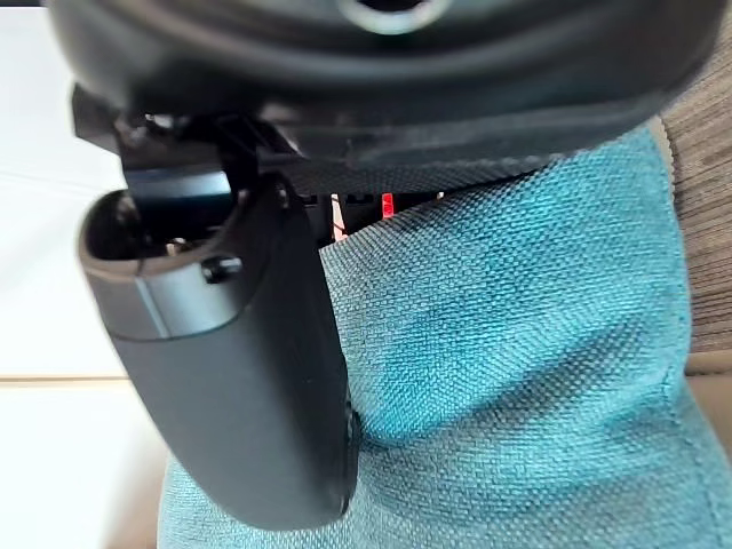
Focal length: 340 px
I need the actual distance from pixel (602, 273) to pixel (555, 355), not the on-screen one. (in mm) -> Straight line: 24 mm.
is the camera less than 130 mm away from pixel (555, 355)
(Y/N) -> Y.
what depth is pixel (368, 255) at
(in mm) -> I'd say 98 mm.
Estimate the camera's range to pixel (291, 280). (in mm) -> The depth is 64 mm.
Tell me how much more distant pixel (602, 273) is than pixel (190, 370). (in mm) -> Looks like 30 mm.
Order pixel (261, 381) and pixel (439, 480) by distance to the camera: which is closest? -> Pixel (261, 381), by the look of it.
